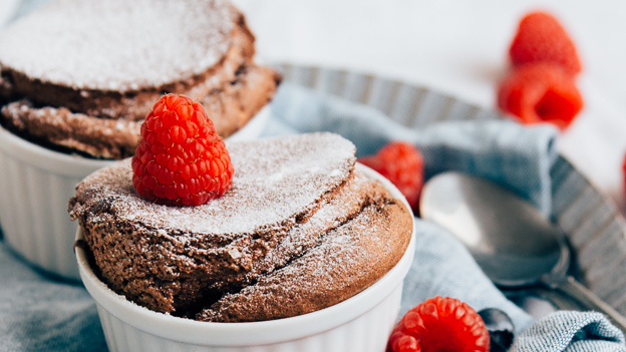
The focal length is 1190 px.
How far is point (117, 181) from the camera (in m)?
0.276
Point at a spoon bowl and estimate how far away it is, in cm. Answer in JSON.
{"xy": [496, 228], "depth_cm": 35.4}
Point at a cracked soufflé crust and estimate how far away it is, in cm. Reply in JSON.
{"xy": [250, 235], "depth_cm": 25.8}
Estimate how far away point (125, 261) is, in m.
0.260
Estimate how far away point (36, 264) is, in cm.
32.9
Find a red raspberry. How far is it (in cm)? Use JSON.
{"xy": [181, 154], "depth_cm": 26.0}
